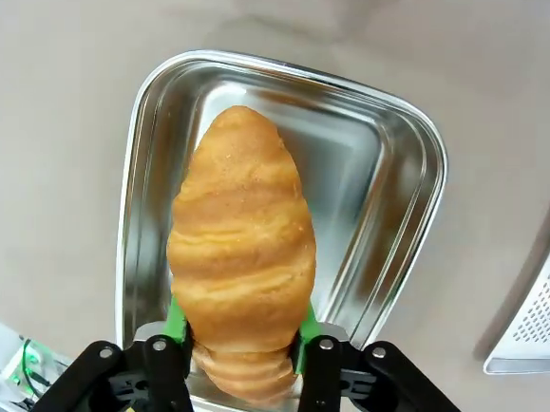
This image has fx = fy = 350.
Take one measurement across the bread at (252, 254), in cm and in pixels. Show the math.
Actual span ≈ 4.9 cm
Opposite edges: (167, 254), (314, 254)
Span in the image = 314 - 167 = 147 px
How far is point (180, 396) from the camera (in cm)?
7.7
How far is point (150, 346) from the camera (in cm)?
9.4
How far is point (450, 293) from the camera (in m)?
0.20
